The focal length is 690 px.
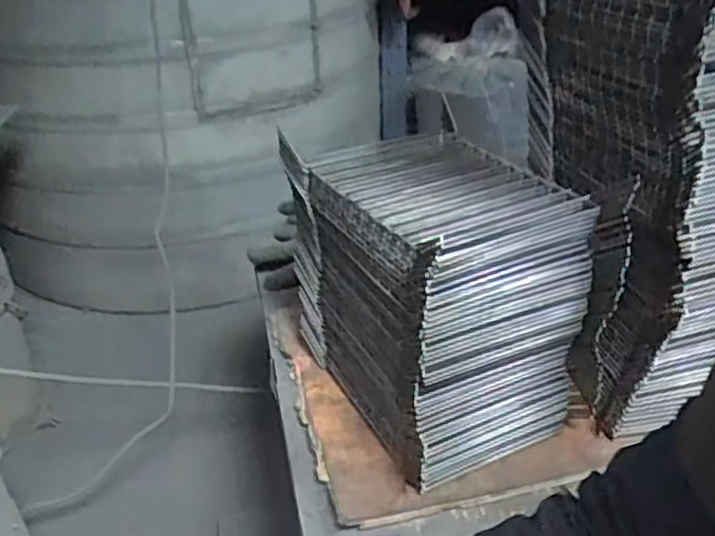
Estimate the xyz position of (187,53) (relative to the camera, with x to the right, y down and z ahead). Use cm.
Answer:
(-33.9, -43.0, 138.4)

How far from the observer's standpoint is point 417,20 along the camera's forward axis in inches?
92.98

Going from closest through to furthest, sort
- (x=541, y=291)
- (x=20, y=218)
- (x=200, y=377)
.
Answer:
1. (x=541, y=291)
2. (x=20, y=218)
3. (x=200, y=377)

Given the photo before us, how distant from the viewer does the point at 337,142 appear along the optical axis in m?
2.039

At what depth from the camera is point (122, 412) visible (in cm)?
141.4

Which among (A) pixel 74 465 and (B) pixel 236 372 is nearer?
(A) pixel 74 465

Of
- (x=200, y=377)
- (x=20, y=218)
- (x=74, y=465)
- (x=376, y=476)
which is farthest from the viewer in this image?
(x=200, y=377)

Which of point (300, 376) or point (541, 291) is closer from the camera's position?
point (541, 291)

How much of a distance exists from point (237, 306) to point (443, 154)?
113.9 cm

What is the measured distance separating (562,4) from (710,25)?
0.802ft

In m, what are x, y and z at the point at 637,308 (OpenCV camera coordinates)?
(0.300, 0.044, 0.727)

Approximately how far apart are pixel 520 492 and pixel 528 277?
23.3 centimetres

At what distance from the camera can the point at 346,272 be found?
70.0 cm

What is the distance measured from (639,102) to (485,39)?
1.873m

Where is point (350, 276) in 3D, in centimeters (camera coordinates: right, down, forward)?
(-0.7, 0.9, 69.4)

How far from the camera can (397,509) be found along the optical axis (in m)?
0.671

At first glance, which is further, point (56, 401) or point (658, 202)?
point (56, 401)

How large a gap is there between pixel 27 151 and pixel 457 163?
1228 millimetres

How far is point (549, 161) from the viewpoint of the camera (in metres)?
0.841

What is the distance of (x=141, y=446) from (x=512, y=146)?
1.297 m

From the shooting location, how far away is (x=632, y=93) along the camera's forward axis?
0.679 meters

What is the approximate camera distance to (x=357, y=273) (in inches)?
26.36

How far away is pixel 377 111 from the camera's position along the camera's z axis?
2.338m
